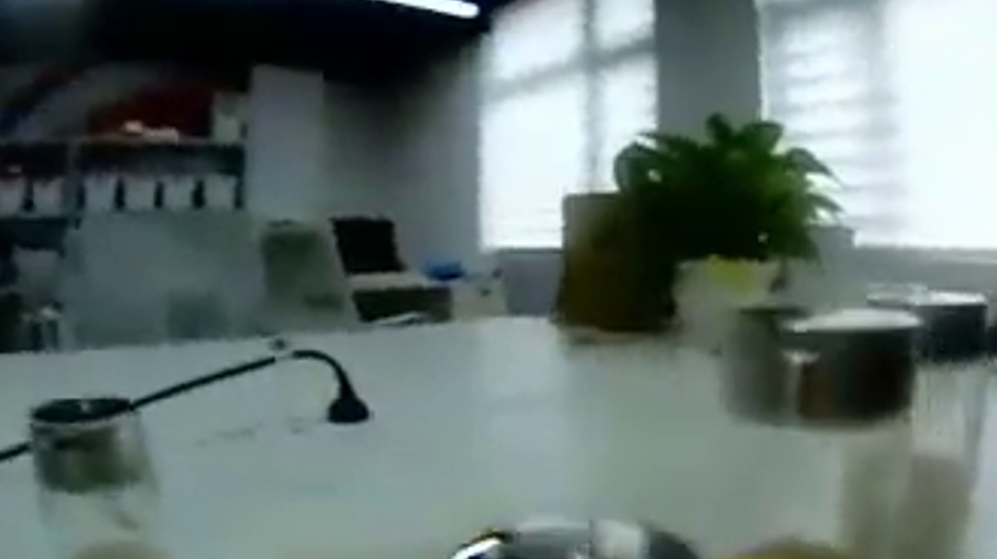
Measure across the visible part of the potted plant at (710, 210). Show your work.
True size ≈ 31.7 cm
Edges: (643, 269), (784, 146)
Apparent size = √((784 - 643)² + (269 - 146)²) = 187 px
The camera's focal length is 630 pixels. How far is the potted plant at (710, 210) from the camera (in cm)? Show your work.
Depth = focal length × true size / apparent size = 630 × 31.7 / 187 = 106.8 cm
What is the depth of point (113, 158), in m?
3.812
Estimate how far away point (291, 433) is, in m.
0.459
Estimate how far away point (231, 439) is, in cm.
42.9
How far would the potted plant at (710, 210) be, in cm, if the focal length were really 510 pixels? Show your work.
Depth = focal length × true size / apparent size = 510 × 31.7 / 187 = 86.5 cm
